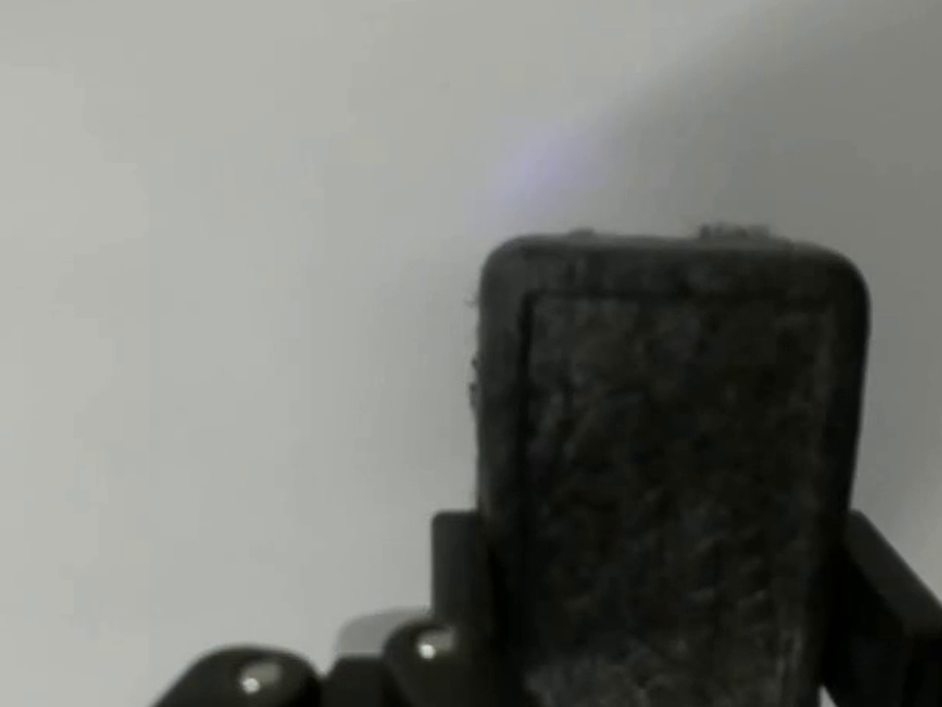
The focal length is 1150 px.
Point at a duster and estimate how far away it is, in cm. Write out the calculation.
Pixel: (677, 435)
Edges: (479, 511), (834, 540)
Apparent size = √((834 − 479)² + (540 − 511)²) = 356 px
Physical size ≈ 4.6 cm
Distance = focal length × physical size ÷ apparent size = 1150 × 4.6 ÷ 356 = 14.9 cm
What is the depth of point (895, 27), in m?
0.24
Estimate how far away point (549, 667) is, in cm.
15.3
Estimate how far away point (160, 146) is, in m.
0.24
